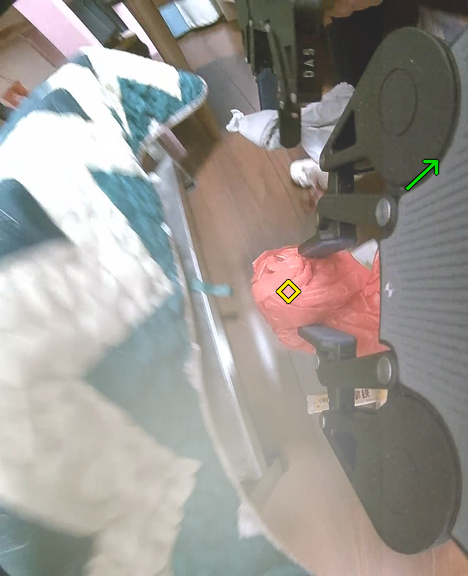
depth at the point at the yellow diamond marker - 6 in
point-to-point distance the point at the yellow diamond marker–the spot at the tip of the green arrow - 4 in
